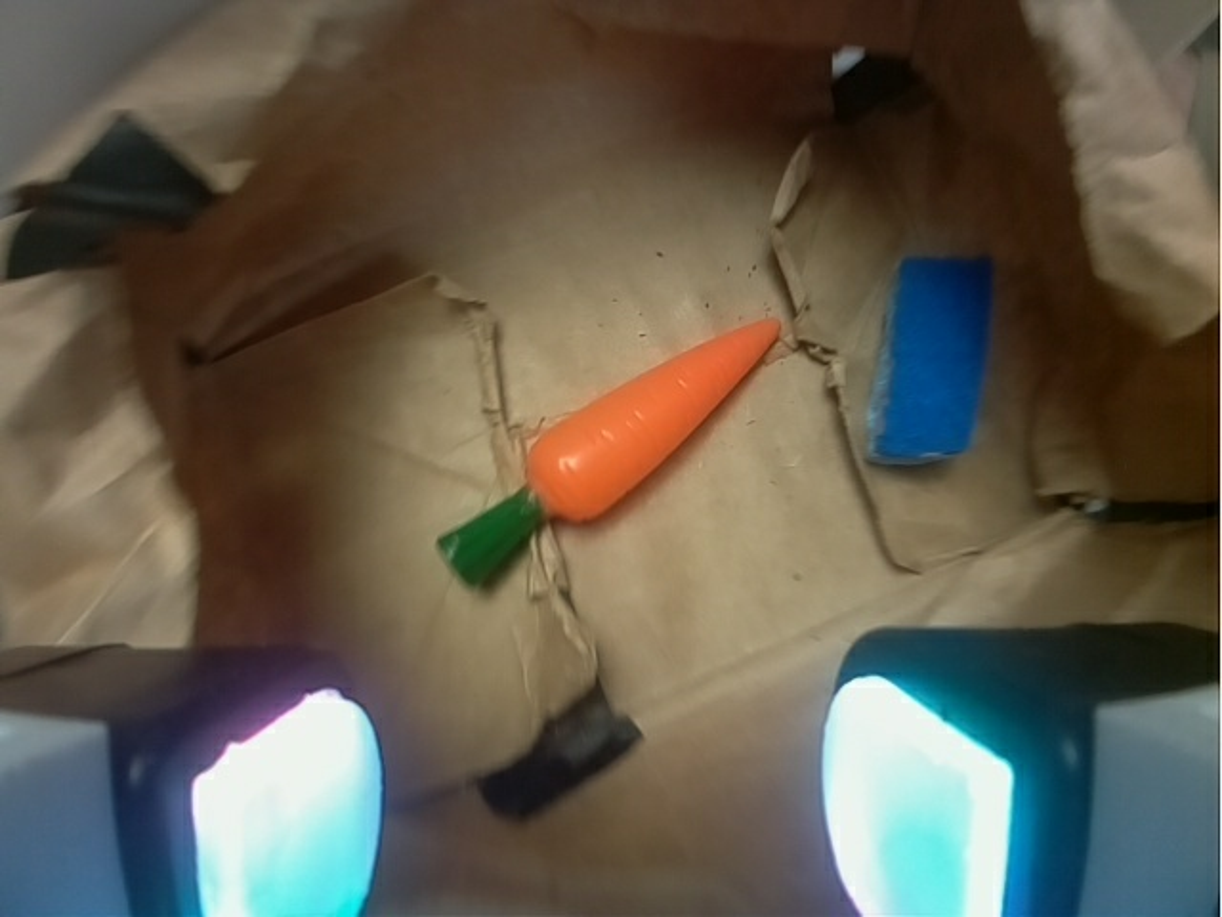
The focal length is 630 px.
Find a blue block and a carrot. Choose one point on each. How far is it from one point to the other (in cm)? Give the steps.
Blue block: pixel (936, 348), depth ≈ 18.4 cm
Carrot: pixel (604, 447), depth ≈ 18.3 cm
Offset across the image ≈ 10.4 cm
Depth offset = 18.4 − 18.3 = 0.1 cm
Total distance = √(offset across the image² + depth offset²) = √(10.4² + 0.1²) = 10.4 cm
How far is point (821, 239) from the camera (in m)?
0.207
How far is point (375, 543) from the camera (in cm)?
20.2
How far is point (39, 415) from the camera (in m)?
0.100
